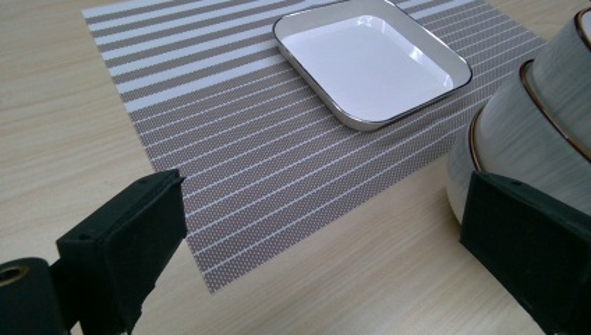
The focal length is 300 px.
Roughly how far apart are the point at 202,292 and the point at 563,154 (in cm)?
18.4

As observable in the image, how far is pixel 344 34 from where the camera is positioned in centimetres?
31.6

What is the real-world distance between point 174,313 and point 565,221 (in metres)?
0.172

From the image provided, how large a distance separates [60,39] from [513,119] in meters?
0.350

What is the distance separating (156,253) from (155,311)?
0.110 meters

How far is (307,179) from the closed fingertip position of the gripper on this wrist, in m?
0.105

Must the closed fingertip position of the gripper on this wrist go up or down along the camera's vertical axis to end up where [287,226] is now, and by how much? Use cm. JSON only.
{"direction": "down", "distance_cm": 3.1}

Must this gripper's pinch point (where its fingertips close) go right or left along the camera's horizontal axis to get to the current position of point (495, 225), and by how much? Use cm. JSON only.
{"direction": "right", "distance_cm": 4.3}

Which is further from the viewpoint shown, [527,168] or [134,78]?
[134,78]

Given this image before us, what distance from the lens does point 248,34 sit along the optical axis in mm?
302

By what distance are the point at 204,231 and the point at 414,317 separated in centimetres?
13.6

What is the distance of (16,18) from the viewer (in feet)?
0.909

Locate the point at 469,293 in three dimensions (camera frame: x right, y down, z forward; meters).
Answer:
(0.108, 0.078, 0.187)

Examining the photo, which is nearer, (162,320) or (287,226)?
(162,320)

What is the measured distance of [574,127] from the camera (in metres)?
0.117

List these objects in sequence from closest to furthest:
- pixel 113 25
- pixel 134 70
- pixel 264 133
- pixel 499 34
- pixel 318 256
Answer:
1. pixel 318 256
2. pixel 264 133
3. pixel 134 70
4. pixel 113 25
5. pixel 499 34

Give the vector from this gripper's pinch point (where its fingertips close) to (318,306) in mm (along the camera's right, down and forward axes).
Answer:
(4, 72, 60)

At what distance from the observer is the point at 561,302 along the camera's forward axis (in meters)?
0.063

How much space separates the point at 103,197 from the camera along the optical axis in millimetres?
194

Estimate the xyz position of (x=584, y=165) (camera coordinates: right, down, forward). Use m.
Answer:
(0.110, -0.001, 0.114)

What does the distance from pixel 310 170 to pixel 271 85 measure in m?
0.092

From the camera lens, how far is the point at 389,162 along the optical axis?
23.4cm

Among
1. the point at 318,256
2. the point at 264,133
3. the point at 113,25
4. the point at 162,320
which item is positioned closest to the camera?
the point at 162,320

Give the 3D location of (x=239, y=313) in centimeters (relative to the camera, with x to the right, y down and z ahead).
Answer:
(-3.1, 8.1, 16.7)

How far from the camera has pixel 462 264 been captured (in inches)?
7.73

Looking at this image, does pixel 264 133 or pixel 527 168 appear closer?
pixel 527 168

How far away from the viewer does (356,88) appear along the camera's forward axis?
0.272 metres
